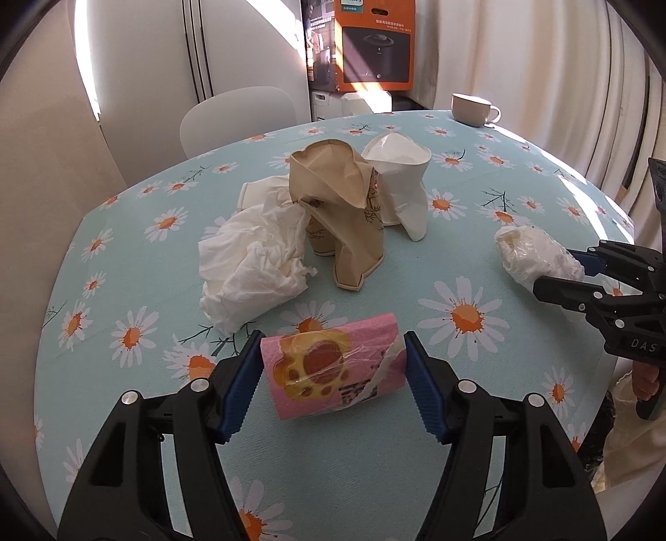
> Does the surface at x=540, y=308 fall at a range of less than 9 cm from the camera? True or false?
false
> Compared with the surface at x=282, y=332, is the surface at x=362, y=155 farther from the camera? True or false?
true
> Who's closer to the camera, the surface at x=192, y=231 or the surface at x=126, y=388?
the surface at x=126, y=388
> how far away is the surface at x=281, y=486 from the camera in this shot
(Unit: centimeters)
9.2 cm
